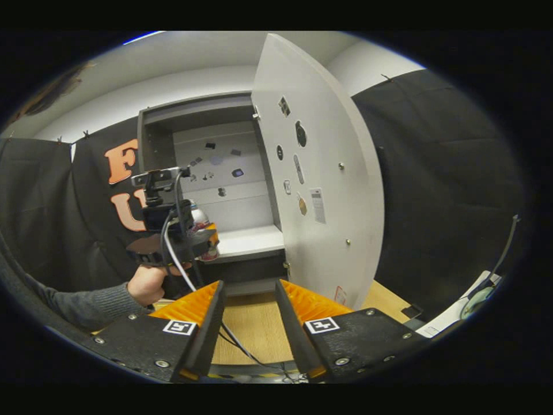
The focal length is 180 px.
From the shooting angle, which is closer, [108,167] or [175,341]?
[175,341]

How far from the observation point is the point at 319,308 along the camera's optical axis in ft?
0.309

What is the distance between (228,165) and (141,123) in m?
0.530

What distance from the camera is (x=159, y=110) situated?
39.6cm

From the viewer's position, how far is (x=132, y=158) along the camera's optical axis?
2.444 ft

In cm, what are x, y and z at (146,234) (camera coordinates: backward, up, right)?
(-89.3, -19.0, -84.2)

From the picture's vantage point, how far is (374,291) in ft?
1.841

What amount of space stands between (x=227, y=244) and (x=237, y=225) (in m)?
0.258

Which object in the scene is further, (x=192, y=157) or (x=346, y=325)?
(x=192, y=157)

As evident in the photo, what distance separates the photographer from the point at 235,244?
2.132 feet

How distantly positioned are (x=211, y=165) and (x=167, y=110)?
0.434 meters

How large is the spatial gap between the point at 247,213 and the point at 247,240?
0.263m

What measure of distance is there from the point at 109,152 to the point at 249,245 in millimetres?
1086

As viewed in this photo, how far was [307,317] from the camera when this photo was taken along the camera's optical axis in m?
0.085

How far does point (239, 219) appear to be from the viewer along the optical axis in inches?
35.83

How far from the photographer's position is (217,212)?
34.31 inches

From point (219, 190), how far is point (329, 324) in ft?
2.856

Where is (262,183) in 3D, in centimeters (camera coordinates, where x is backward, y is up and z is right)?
(-92.3, 14.4, -6.9)

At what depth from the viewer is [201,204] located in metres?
0.839

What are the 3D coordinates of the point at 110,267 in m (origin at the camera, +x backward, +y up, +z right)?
(-0.695, -0.451, -1.126)
